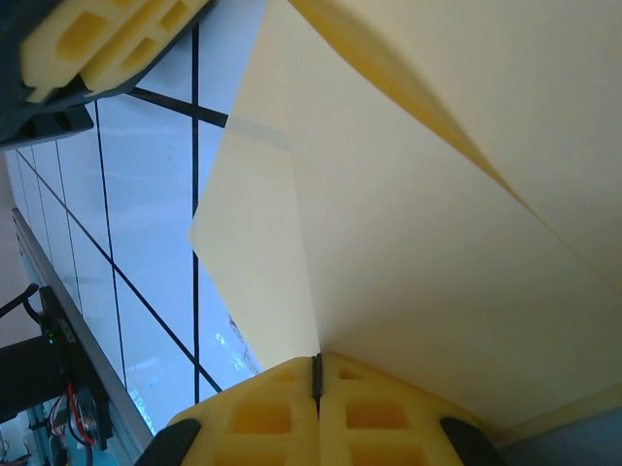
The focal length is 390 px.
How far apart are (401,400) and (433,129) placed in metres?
0.047

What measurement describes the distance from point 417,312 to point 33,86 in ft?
0.248

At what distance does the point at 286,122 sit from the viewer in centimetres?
8.8

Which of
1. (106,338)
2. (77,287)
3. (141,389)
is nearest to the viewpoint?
(141,389)

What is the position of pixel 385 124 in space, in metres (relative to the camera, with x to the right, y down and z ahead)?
(0.013, -0.020, 0.069)

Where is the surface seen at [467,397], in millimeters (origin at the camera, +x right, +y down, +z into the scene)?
(28, 29, 68)

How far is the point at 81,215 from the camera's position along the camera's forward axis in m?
0.254

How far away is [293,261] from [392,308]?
3.0 centimetres

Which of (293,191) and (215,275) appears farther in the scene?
(215,275)

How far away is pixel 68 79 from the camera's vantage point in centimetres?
6.8

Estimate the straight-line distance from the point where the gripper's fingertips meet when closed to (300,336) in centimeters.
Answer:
1.2

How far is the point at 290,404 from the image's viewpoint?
0.068 meters

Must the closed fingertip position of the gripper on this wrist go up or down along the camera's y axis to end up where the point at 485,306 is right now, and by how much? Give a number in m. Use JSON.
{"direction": "up", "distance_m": 0.023}

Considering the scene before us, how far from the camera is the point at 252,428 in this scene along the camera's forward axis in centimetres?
7.1

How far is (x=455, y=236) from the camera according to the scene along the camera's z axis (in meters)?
0.064

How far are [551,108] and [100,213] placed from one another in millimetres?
226

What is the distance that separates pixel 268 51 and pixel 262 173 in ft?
0.093

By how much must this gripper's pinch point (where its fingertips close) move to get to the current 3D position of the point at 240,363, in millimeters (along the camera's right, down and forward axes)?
(-26, 8, 36)

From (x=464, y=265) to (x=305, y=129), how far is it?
4.4 centimetres

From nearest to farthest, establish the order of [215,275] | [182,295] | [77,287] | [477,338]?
[477,338] < [215,275] < [182,295] < [77,287]

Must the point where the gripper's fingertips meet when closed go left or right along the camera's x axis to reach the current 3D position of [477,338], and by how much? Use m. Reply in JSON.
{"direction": "right", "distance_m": 0.026}

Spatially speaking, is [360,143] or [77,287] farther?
[77,287]

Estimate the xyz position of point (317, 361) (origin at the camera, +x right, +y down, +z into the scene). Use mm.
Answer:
(1, 28, 86)

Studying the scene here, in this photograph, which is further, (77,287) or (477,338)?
(77,287)

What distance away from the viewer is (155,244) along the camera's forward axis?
16.5cm

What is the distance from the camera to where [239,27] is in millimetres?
93

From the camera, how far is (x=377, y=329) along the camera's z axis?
0.265 ft
